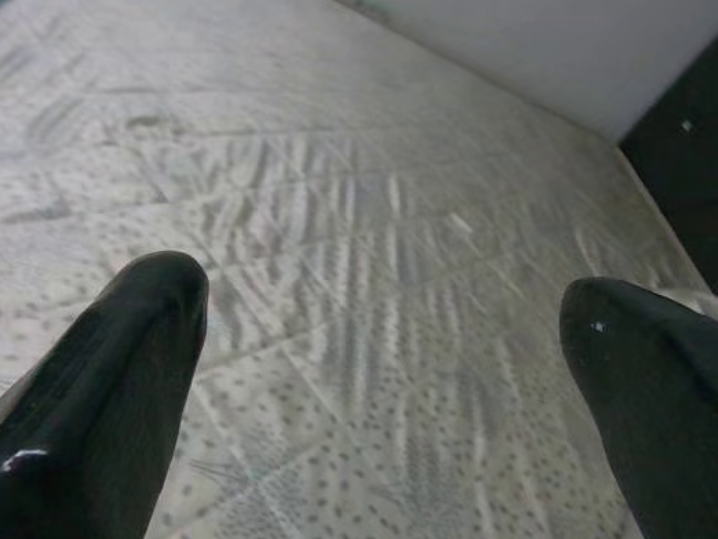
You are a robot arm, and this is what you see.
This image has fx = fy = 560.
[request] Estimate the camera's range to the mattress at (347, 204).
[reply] From the viewpoint of this photo, the mattress at (347, 204) is 27.3 in away.
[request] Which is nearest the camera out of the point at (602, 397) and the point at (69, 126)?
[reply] Between the point at (602, 397) and the point at (69, 126), the lens is nearest to the point at (602, 397).
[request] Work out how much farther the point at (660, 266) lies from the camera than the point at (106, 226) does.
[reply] Subtracting the depth of the point at (106, 226) from that of the point at (660, 266) gives 21.4 in.
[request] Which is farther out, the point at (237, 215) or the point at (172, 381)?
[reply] Of the two, the point at (237, 215) and the point at (172, 381), the farther is the point at (237, 215).
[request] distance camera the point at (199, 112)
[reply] The photo places the point at (199, 112) at a depth of 26.7 in.
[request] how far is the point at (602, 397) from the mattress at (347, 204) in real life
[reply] From the mattress at (347, 204) to the point at (602, 397) it is 24.2 in.
